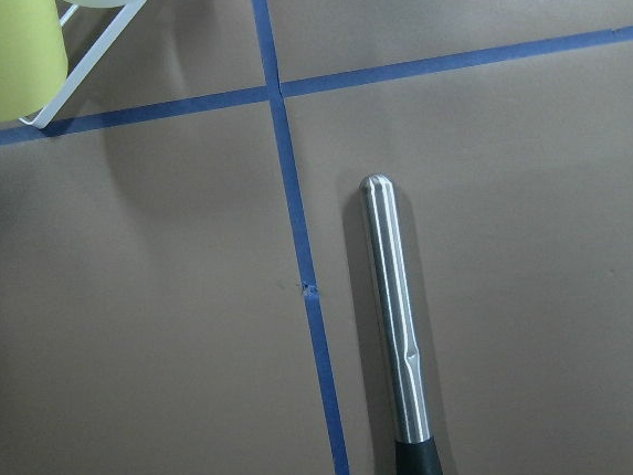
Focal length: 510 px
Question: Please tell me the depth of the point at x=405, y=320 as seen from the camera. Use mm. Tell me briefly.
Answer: The depth of the point at x=405, y=320 is 334 millimetres.

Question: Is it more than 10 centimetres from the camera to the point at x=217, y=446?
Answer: Yes

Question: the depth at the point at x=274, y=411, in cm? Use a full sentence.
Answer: The point at x=274, y=411 lies at roughly 34.5 centimetres from the camera.

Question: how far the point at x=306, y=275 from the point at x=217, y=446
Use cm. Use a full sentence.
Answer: The vector from the point at x=306, y=275 to the point at x=217, y=446 has a length of 13.0 centimetres.

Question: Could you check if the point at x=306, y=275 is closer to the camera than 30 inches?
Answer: Yes

